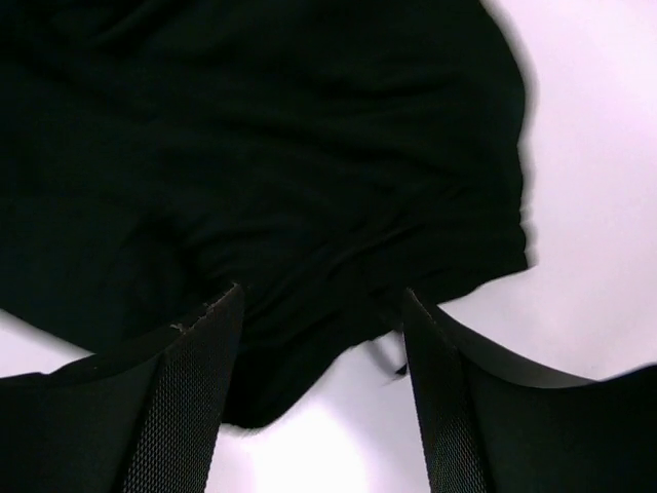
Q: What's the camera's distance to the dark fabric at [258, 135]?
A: 28.7 cm.
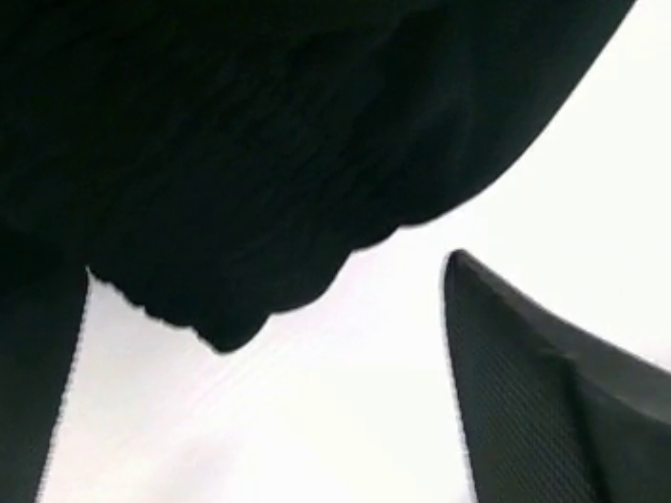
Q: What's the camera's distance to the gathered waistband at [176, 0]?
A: 11.6 cm.
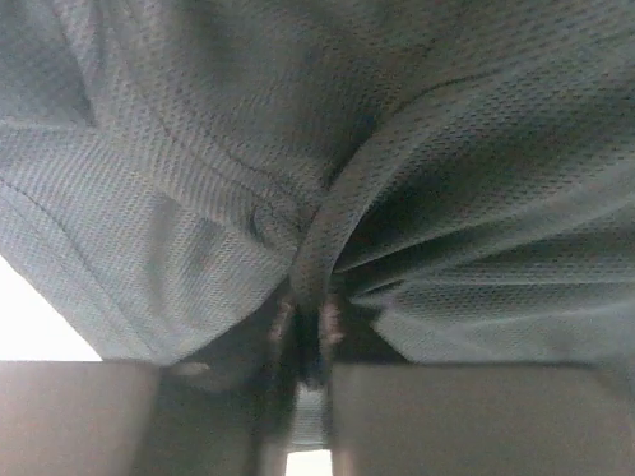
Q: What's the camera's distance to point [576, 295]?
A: 14.0 cm.
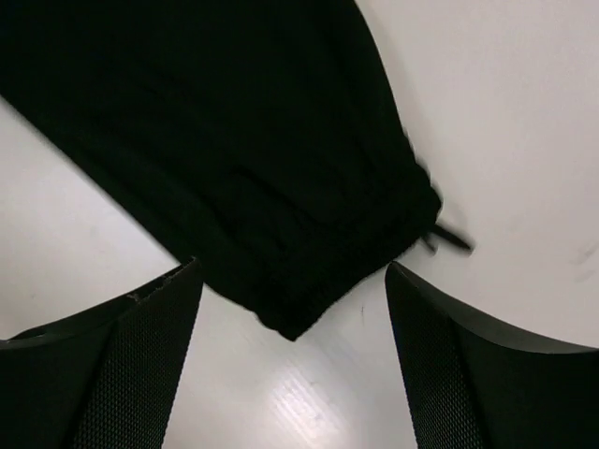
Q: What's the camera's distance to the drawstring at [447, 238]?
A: 29.6 cm.
